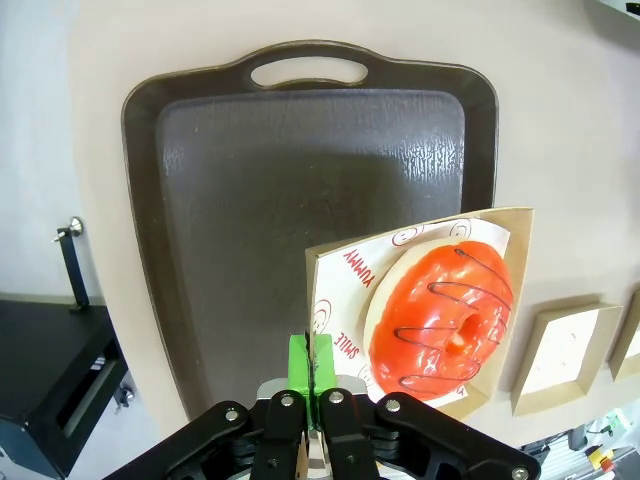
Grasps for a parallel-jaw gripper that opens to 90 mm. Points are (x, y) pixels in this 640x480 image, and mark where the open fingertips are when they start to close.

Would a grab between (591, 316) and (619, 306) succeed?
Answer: No

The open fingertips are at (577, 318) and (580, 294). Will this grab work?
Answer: Yes

